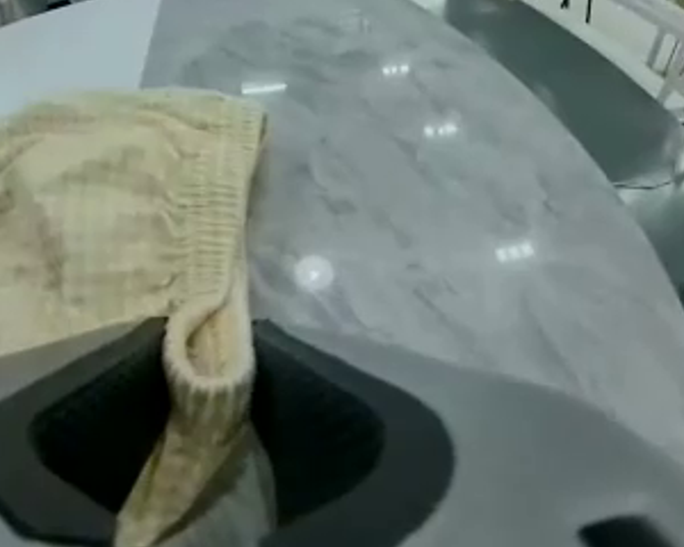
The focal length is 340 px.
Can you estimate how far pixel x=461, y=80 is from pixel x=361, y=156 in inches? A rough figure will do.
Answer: Straight line: 4 in.
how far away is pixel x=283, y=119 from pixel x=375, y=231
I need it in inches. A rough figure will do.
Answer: Around 3 in.
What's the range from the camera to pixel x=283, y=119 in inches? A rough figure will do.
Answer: Around 7 in.
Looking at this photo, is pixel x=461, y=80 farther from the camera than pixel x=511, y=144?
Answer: Yes.
